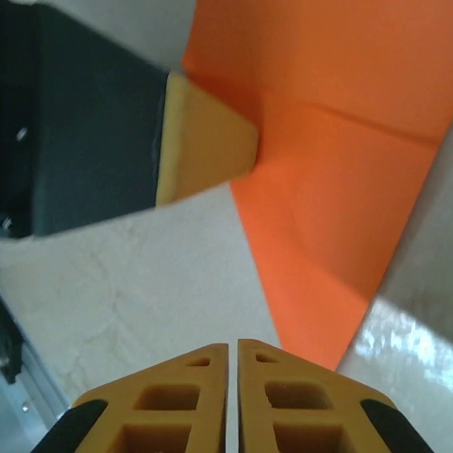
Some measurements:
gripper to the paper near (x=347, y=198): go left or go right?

Right

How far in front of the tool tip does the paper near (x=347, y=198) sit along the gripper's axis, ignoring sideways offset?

3 centimetres

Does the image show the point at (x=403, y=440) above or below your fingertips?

Below

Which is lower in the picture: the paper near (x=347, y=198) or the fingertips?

The fingertips

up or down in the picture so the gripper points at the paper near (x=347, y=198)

Up

